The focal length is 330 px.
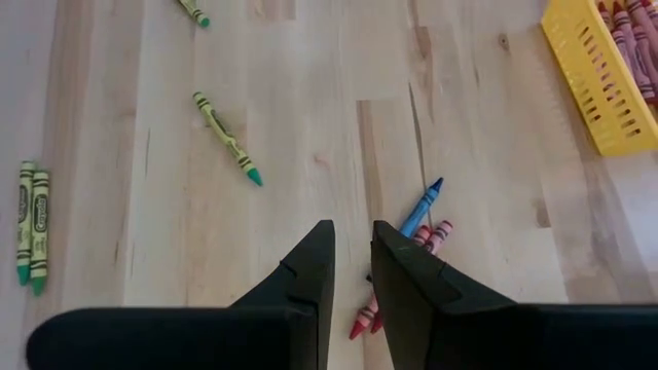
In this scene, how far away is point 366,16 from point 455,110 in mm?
111

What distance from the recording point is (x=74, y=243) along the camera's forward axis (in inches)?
9.58

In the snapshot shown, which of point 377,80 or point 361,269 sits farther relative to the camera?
point 377,80

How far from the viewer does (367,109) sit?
0.866 ft

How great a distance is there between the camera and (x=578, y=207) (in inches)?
9.51

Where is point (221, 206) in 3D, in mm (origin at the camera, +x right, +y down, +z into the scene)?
(-78, 17, 248)

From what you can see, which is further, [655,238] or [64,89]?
[64,89]

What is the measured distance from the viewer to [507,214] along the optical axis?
0.242 metres

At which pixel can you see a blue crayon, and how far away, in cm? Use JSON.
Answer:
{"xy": [421, 209], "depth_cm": 23.8}

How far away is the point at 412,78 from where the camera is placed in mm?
269

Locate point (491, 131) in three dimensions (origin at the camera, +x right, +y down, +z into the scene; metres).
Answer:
(0.127, -0.040, 0.257)

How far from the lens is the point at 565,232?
237 millimetres

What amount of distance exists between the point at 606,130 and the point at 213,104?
0.292 m

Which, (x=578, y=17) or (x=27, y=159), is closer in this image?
(x=578, y=17)

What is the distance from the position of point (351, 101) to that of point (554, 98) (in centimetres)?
16.1

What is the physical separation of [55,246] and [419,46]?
1.054 ft

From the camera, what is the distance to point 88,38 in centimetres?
28.5

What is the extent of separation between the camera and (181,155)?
10.15 inches
